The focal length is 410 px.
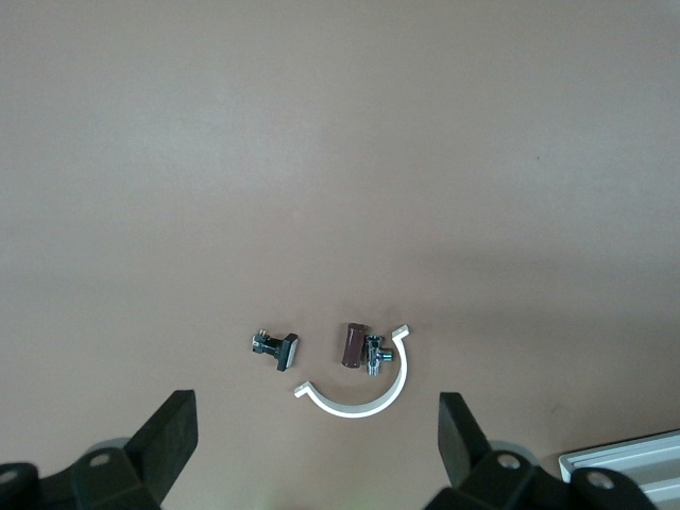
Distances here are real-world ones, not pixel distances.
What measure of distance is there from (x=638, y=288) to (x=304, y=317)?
1.626 ft

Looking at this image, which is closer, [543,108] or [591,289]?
[543,108]

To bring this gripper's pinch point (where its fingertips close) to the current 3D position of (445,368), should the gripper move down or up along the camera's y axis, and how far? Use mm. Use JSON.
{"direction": "down", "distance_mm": 104}

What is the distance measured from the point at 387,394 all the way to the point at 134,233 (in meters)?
0.451

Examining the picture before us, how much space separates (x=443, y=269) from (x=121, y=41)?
55.6 centimetres

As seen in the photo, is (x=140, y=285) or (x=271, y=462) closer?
(x=140, y=285)

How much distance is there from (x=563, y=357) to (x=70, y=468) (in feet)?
2.175

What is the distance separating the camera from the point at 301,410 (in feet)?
2.123

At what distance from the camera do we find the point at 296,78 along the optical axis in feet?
1.862

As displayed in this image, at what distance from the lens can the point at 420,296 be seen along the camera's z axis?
0.613 meters

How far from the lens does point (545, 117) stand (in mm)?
567

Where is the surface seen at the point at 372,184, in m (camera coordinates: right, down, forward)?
(0.041, -0.107, 0.589)

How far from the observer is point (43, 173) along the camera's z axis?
1.965ft

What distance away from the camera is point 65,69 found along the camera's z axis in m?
0.575

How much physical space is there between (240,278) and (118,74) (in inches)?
13.15

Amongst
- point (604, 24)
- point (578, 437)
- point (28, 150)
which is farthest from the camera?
point (578, 437)

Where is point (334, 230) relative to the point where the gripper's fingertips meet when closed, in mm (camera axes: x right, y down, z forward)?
(-3, -105, 437)

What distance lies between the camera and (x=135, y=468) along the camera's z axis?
0.112 m

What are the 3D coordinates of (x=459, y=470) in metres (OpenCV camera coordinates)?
(0.035, 0.064, 0.125)

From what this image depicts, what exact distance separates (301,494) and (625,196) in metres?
0.675

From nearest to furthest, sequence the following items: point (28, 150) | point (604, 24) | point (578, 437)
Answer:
point (604, 24), point (28, 150), point (578, 437)

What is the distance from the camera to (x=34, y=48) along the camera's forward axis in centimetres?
57.1

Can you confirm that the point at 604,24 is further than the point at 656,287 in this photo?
No

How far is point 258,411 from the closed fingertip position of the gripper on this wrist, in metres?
0.532

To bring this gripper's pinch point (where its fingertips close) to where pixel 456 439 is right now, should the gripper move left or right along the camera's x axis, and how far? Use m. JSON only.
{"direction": "right", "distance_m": 0.045}

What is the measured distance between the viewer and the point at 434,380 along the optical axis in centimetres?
63.3

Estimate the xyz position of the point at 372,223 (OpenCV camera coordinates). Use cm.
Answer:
(4.2, -5.2, 59.8)
